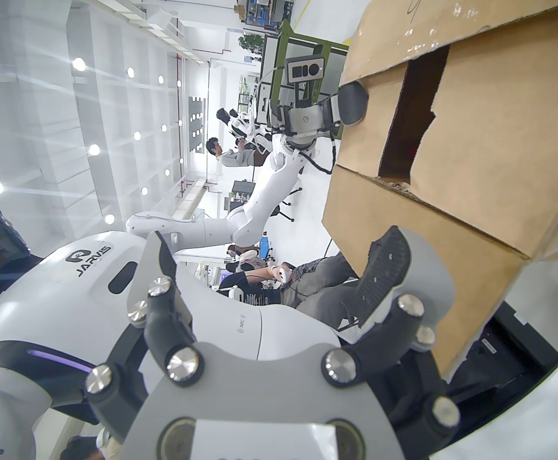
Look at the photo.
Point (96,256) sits 13.0 inches from the camera.
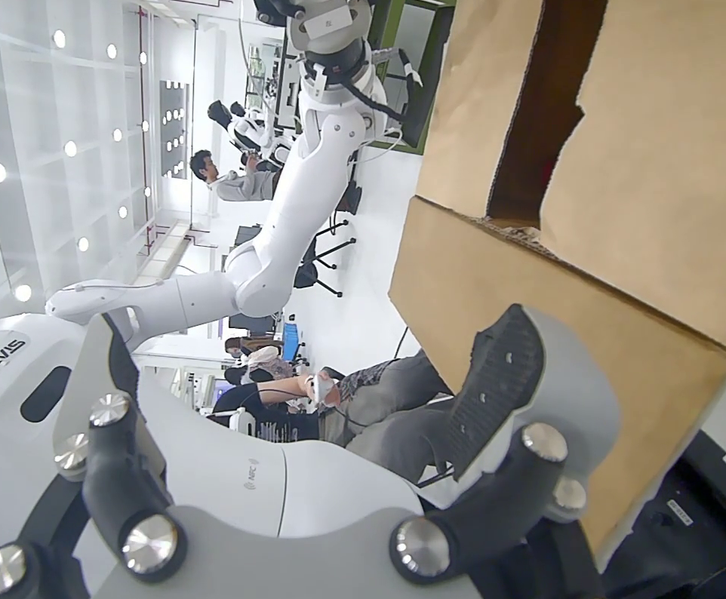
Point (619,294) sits 6.8 inches from the camera.
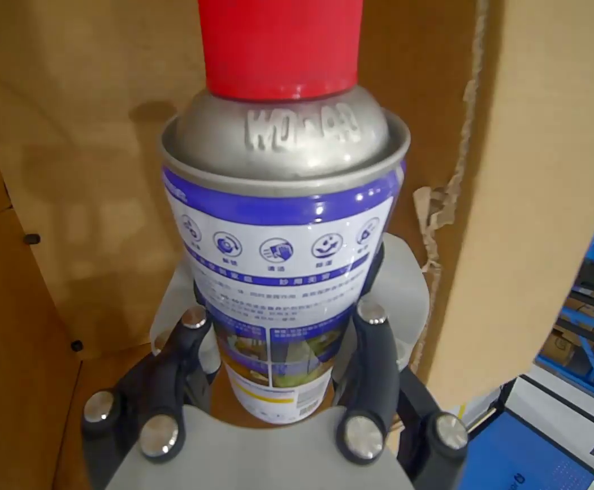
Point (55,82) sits 5.9 inches from the camera.
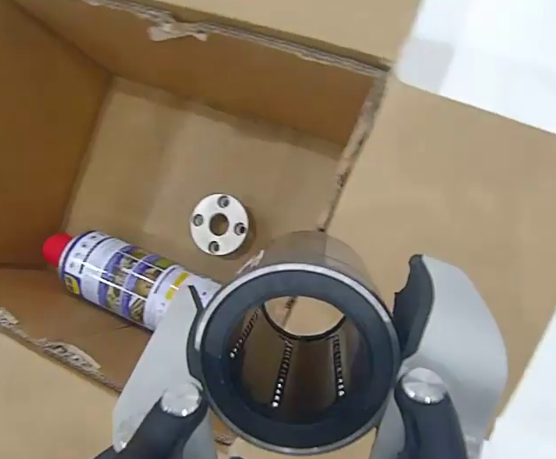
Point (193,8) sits 10.4 inches from the camera.
